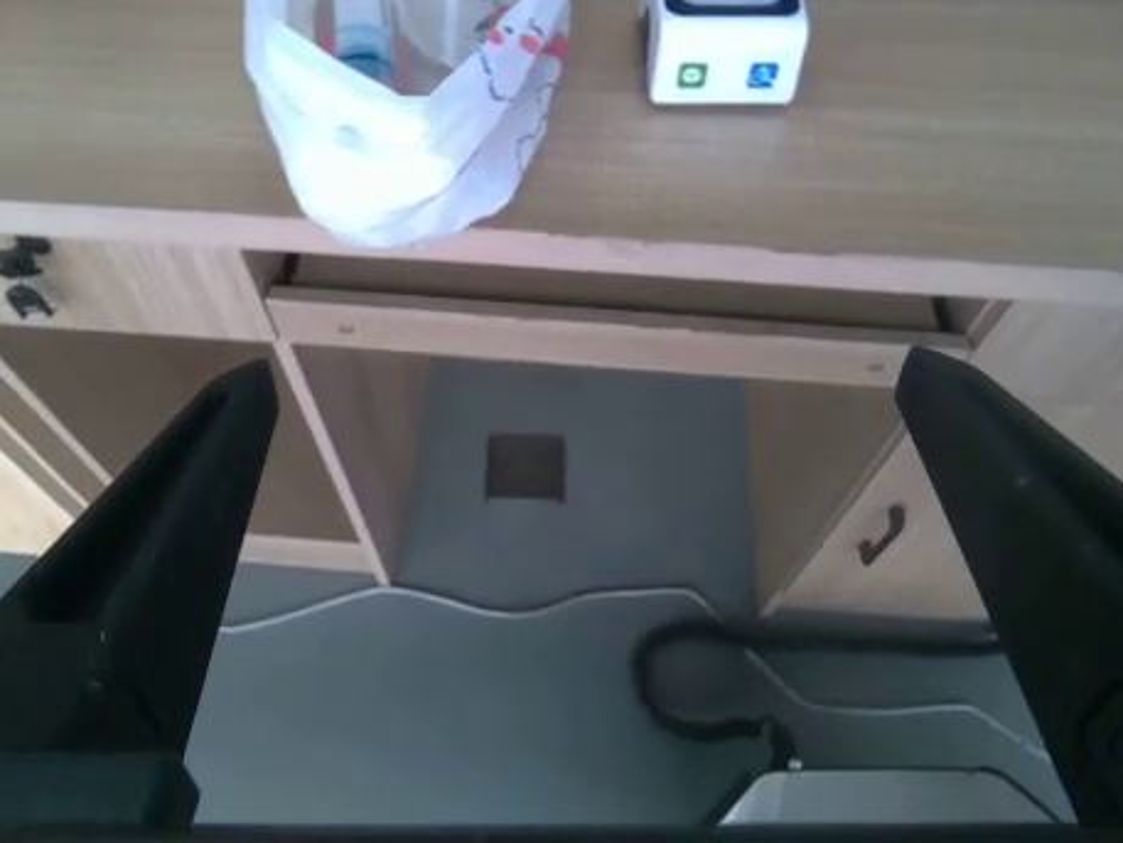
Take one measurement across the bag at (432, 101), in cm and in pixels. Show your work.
Actual size ≈ 16.6 cm
Opposite edges: (261, 101), (549, 101)
Size in the image = 549 − 261 = 288 px
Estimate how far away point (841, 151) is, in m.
0.52
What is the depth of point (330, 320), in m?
0.60
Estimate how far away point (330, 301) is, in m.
0.59
